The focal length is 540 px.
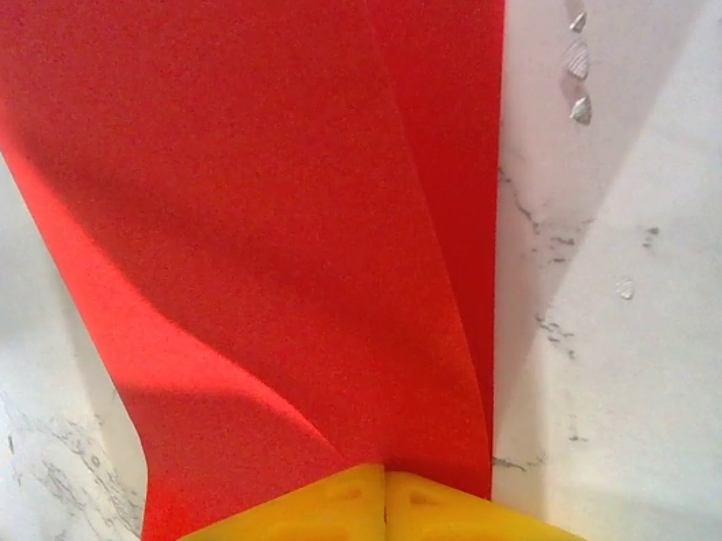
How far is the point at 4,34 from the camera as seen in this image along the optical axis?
144 mm

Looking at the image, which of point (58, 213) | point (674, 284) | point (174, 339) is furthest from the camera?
point (58, 213)

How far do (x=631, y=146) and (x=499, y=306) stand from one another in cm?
2.6

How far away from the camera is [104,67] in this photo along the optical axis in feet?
0.395

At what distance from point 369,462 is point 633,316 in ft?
0.173

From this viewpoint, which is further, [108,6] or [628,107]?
[108,6]

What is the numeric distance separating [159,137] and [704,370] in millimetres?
105

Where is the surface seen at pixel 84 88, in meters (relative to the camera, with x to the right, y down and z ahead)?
(-0.064, -0.042, 0.128)

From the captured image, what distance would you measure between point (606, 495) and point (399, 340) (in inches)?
1.42

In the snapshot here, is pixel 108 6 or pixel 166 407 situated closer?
pixel 108 6

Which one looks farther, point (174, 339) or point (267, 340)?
point (174, 339)

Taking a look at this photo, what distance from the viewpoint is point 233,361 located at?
11.4 cm

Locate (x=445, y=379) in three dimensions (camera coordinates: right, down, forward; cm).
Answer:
(1.3, 1.7, 8.1)

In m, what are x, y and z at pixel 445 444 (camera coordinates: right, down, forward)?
(0.013, 0.027, 0.083)

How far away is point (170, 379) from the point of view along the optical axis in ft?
0.435

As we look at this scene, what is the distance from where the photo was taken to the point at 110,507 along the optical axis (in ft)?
0.553

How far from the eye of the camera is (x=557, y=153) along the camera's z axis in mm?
66

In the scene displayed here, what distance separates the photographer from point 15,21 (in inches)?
5.47

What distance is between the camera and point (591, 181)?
2.50 inches

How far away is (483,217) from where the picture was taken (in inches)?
2.86

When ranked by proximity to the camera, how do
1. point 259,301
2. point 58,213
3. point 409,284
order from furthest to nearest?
point 58,213 → point 259,301 → point 409,284

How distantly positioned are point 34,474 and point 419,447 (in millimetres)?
189
